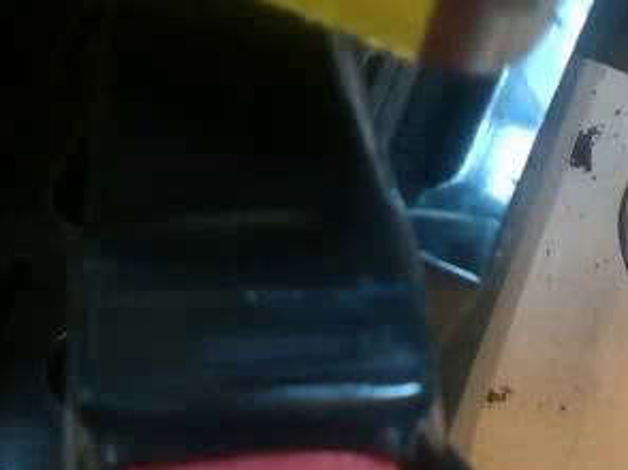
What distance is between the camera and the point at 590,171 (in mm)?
360

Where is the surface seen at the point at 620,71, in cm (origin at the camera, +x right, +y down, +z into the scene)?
(8.7, -4.6, 38.0)

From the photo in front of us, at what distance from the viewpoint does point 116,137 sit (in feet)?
0.322

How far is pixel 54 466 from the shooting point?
0.234 m

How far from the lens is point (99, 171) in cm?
9.6

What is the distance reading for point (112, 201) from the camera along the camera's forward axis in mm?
94

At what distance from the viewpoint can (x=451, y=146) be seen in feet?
0.885

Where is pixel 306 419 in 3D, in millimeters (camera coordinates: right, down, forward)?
(0, 12, 85)

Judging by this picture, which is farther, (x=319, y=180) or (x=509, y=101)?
(x=509, y=101)

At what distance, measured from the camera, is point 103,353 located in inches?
3.38

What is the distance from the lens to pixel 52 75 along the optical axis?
0.918 feet

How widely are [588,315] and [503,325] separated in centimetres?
2.6

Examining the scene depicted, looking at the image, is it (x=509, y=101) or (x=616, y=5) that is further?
(x=616, y=5)

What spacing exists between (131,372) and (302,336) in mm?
12

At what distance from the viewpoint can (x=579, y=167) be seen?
361 mm

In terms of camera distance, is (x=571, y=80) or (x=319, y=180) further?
(x=571, y=80)

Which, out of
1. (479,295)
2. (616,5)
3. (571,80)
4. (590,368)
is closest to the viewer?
(479,295)

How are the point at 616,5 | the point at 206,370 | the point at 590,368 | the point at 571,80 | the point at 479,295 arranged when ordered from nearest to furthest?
the point at 206,370
the point at 479,295
the point at 571,80
the point at 590,368
the point at 616,5

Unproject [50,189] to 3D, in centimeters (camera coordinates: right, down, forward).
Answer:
(-5.5, -1.0, 26.5)

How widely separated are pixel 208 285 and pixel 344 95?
2.2cm

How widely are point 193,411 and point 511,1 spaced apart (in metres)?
0.032
